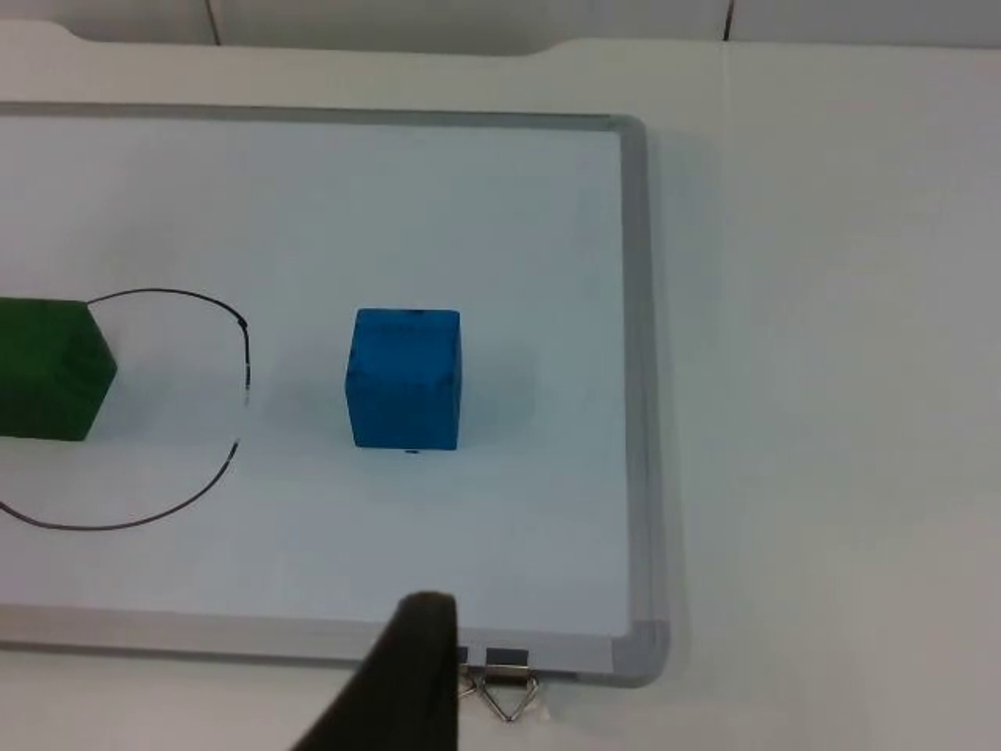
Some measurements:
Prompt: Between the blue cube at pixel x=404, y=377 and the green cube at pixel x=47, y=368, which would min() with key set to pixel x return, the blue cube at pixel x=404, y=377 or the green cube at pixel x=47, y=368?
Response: The green cube.

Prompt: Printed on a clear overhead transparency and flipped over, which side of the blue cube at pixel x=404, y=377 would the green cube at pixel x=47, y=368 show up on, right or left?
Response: Right.

